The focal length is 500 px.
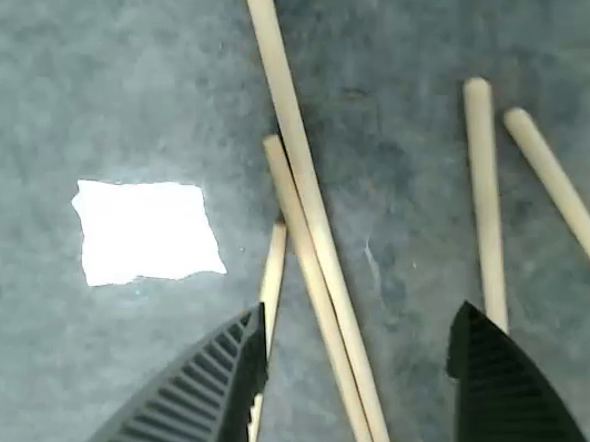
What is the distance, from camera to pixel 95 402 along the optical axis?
168mm

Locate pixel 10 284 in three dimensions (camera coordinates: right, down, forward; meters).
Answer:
(-0.083, 0.019, 0.149)

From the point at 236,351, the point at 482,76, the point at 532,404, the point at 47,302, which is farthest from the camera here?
the point at 47,302

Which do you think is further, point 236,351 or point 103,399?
point 103,399

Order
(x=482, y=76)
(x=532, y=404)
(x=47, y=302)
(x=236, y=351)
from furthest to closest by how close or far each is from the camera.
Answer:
(x=47, y=302)
(x=482, y=76)
(x=236, y=351)
(x=532, y=404)

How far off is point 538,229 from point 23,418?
17.7 centimetres

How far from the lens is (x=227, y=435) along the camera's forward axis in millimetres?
89

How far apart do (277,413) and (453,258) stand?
0.266ft

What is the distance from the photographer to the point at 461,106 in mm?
130

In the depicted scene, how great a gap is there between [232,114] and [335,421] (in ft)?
0.368

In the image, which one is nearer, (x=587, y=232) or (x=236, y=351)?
(x=236, y=351)

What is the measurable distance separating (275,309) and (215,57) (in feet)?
0.246

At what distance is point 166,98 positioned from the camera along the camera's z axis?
128mm

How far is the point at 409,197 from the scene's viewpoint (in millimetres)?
140

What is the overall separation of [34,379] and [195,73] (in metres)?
0.113

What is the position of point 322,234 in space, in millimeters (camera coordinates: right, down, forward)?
(8, 4, 143)

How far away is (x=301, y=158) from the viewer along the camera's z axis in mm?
134

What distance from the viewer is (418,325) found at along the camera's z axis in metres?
0.158

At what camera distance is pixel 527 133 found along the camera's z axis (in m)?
0.131

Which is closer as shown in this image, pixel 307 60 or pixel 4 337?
pixel 307 60

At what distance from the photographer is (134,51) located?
0.124 meters

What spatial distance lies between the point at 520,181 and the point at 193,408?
0.105 metres

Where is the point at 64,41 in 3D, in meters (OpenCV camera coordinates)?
(-0.055, -0.043, 0.123)
